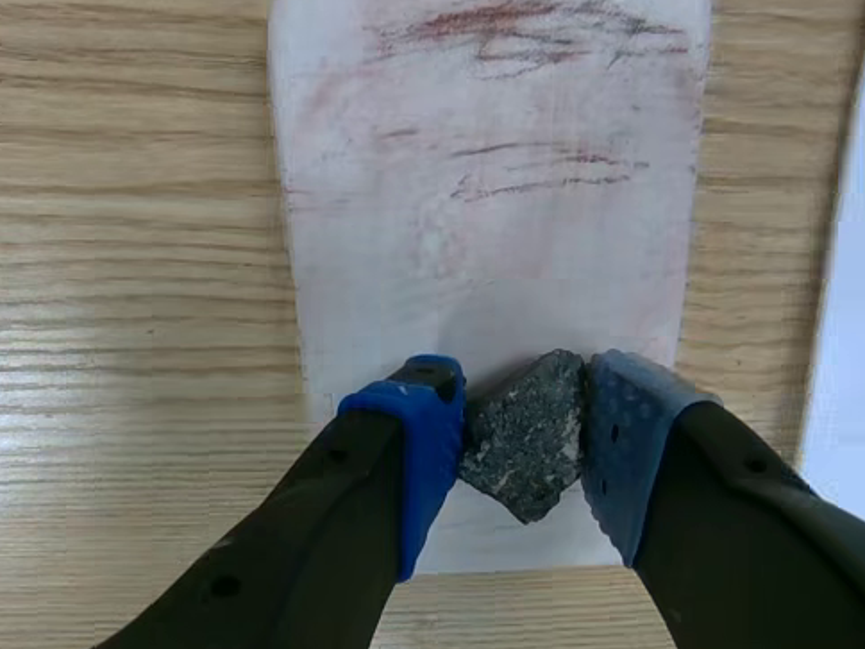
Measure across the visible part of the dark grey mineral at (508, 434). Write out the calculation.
Actual size ≈ 2.1 cm
Endpoints: (465, 432), (579, 439)
Size in pixels = √((579 − 465)² + (439 − 432)²) = 114 px
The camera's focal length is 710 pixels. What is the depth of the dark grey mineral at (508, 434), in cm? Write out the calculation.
Depth = focal length × actual size / size in pixels = 710 × 2.1 / 114 = 13.1 cm
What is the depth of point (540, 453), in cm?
13.0
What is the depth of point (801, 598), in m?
0.078
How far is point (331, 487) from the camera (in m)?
0.091
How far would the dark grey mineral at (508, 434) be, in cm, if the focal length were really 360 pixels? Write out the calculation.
Depth = focal length × actual size / size in pixels = 360 × 2.1 / 114 = 6.6 cm
